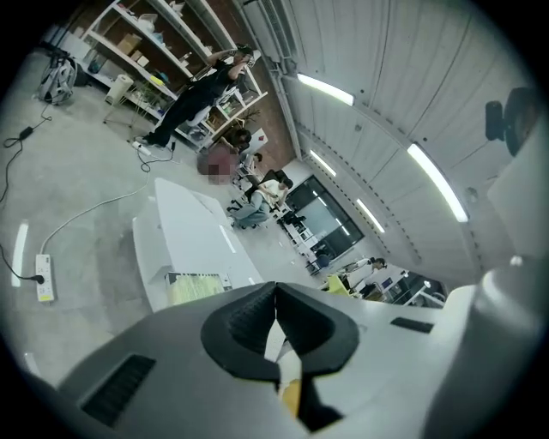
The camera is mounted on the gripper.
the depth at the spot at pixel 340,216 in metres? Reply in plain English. 4.57 meters.
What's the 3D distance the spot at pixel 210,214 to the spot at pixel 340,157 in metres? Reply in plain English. Around 4.04 meters, point to point.
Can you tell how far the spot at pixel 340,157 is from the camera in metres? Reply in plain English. About 3.46 meters from the camera.
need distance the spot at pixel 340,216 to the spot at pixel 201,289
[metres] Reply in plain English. My estimate is 5.03 meters.
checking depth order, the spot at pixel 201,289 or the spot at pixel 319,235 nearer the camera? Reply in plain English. The spot at pixel 201,289 is nearer.
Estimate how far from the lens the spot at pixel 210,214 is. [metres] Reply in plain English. Approximately 0.78 meters.
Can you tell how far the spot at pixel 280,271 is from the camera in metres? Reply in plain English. Depth: 2.34 meters.
